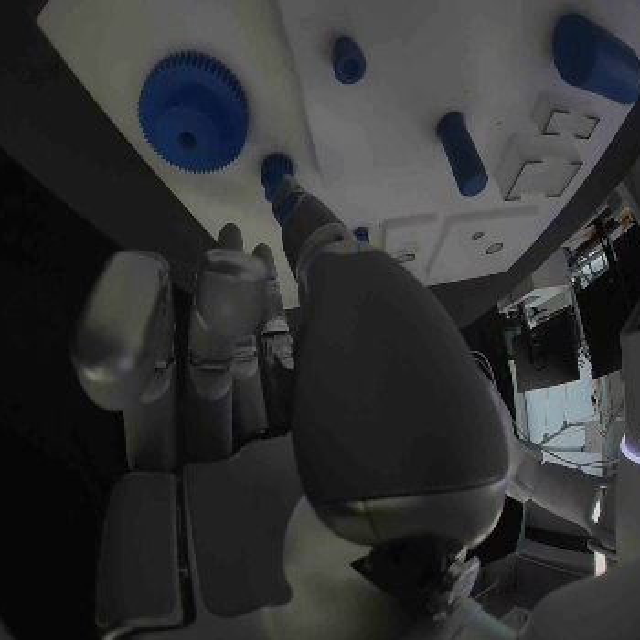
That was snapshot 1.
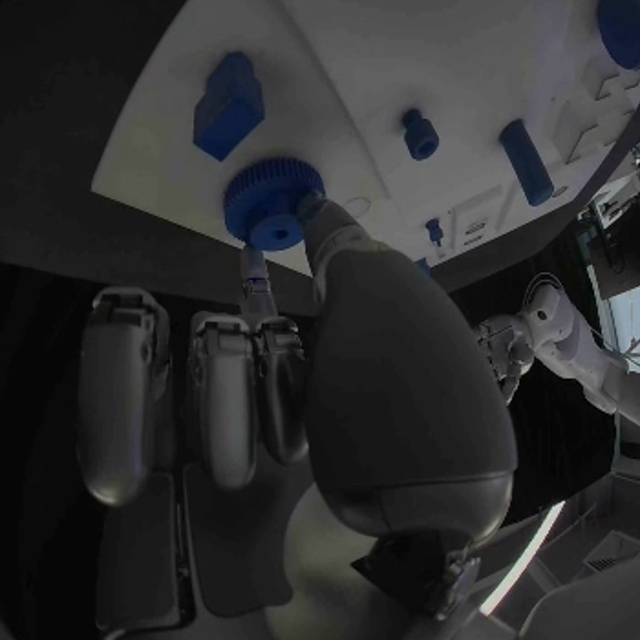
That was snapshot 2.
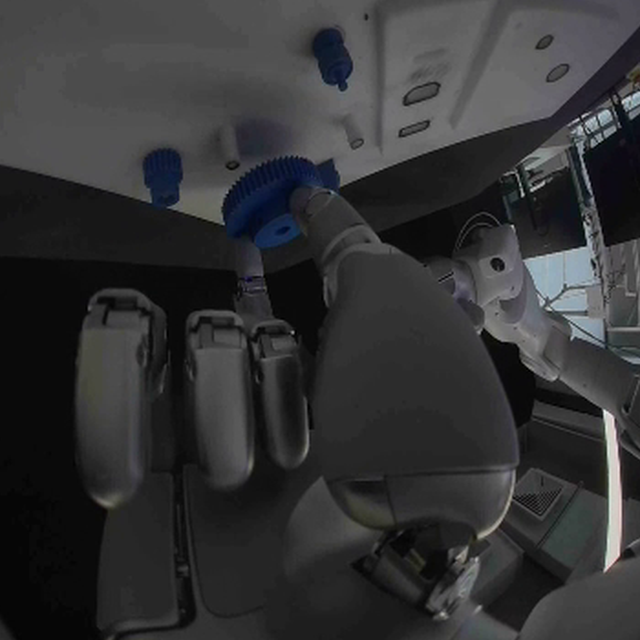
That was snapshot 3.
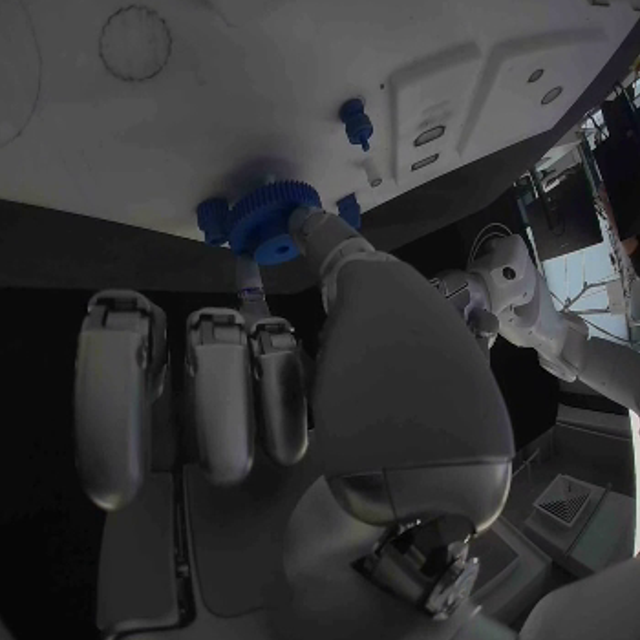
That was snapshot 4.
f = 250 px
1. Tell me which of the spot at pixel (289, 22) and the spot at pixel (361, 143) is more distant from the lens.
The spot at pixel (361, 143).
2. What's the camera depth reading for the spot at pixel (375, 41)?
Approx. 2.9 inches.
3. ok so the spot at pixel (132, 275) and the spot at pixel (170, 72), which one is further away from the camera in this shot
The spot at pixel (132, 275).
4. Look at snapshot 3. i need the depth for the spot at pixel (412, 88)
Approx. 4.3 inches.
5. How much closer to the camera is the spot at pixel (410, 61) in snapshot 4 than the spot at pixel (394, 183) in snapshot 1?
3.5 inches.
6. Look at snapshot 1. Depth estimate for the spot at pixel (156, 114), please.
Approx. 3.5 inches.
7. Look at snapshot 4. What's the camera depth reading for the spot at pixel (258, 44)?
Approx. 2.4 inches.
